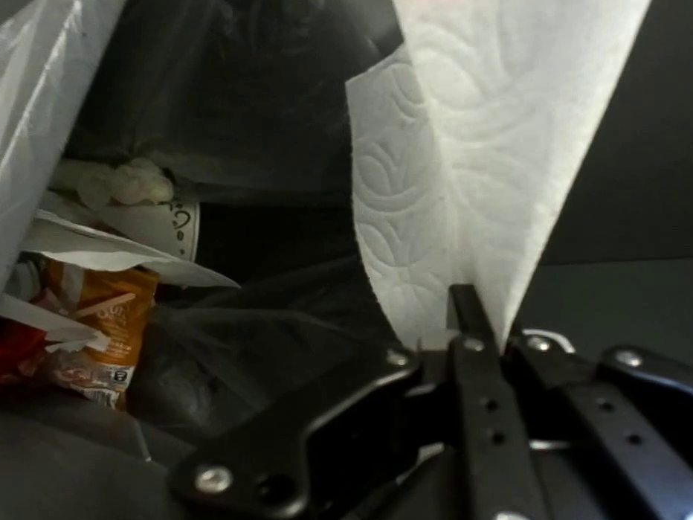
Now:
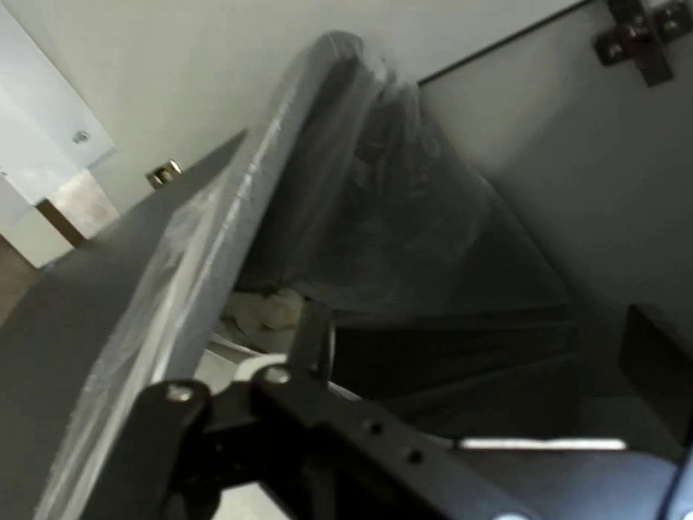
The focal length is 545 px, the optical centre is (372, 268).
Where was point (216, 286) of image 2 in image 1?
[39, 147]
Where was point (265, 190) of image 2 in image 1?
[102, 23]
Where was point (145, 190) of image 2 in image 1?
out of view
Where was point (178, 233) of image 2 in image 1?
out of view
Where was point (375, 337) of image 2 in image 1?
[246, 214]
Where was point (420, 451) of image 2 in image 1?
on the gripper
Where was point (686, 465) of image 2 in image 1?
on the gripper
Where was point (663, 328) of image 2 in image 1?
on the gripper
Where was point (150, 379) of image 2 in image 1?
out of view
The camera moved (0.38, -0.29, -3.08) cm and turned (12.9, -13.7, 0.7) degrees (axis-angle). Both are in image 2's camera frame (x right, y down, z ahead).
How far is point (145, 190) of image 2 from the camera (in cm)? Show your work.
Match in image 1: out of view, so can't triangulate
Depth by eye ≈ 62.2 cm
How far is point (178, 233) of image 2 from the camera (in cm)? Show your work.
Match in image 1: out of view, so can't triangulate
Depth by eye ≈ 27.9 cm
